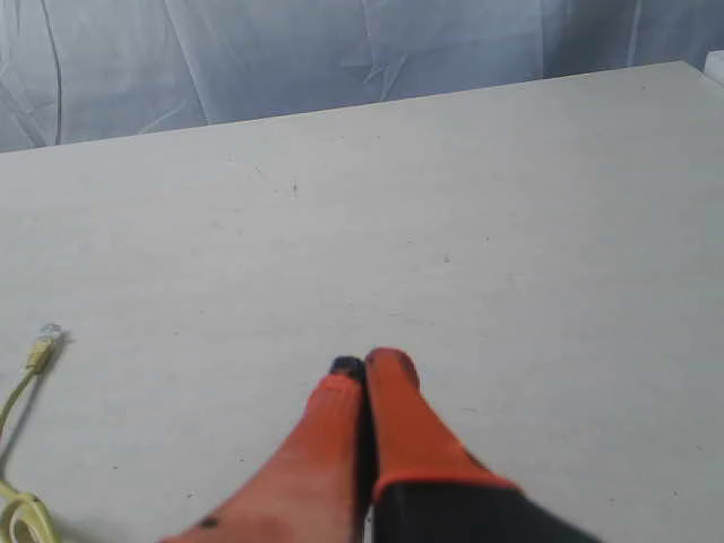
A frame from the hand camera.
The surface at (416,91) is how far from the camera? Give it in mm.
Depth: 768 mm.
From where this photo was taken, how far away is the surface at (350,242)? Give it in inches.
Depth: 17.6 in.
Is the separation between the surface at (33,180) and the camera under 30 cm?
No
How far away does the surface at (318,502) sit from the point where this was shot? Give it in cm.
The surface at (318,502) sits about 6.7 cm away.
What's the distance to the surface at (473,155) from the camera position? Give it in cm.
That's 53.4 cm.
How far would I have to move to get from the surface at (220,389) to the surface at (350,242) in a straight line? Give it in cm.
approx 15.9 cm
